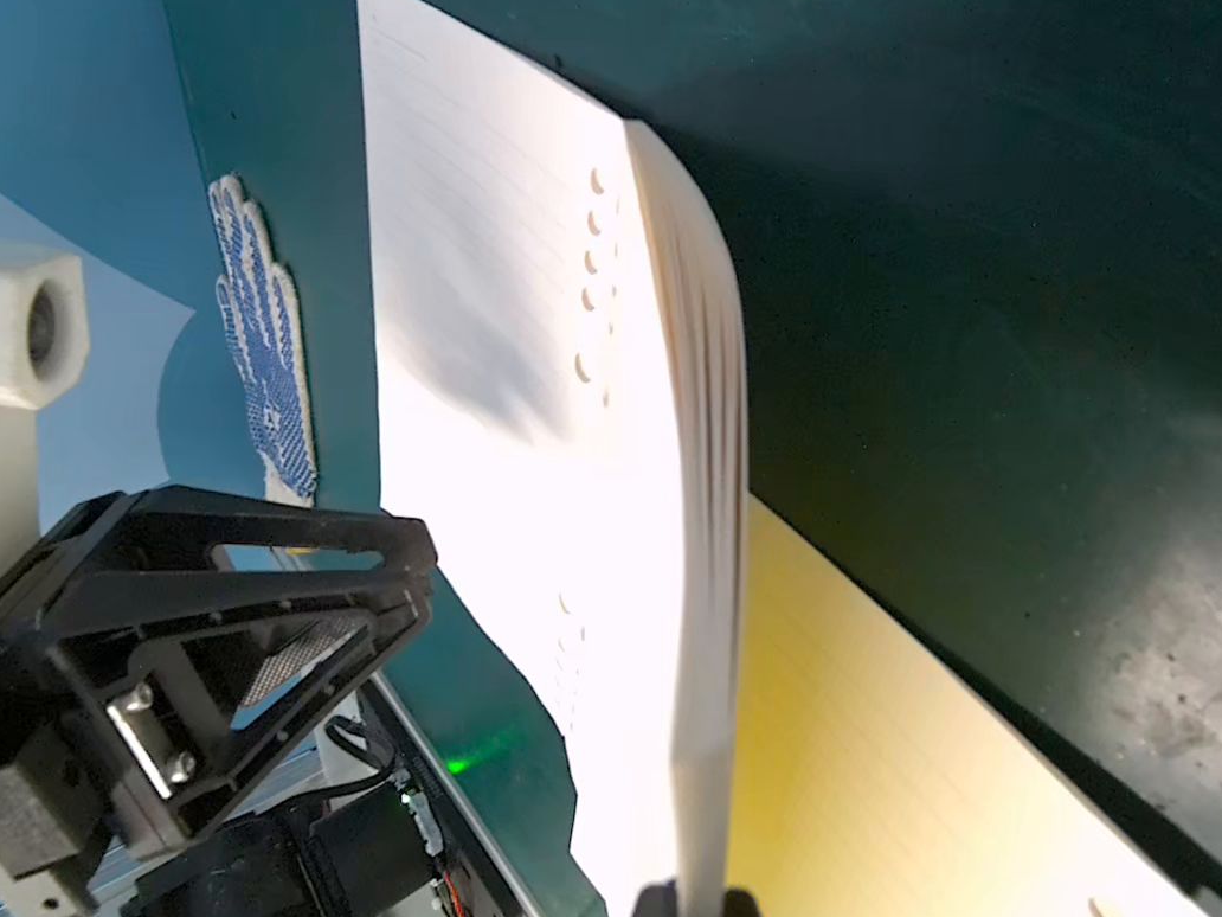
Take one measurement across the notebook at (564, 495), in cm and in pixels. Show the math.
True size ~ 26.3 cm
Edges: (545, 69), (582, 869)
Size in the image = sqrt((582 - 545)**2 + (869 - 69)**2) = 801 px
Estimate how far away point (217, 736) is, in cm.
18.9
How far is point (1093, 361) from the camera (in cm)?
11.7
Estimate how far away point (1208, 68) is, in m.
0.10
